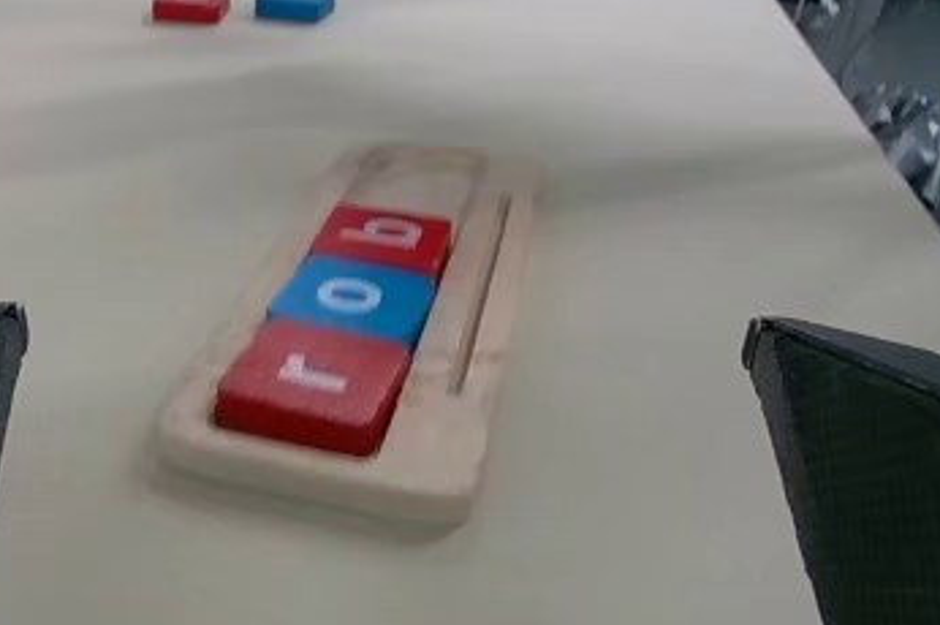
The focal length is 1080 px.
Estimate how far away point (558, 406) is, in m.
0.231
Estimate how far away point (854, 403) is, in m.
0.084
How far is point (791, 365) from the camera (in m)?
0.097
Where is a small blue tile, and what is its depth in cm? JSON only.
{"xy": [378, 302], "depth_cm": 23.3}
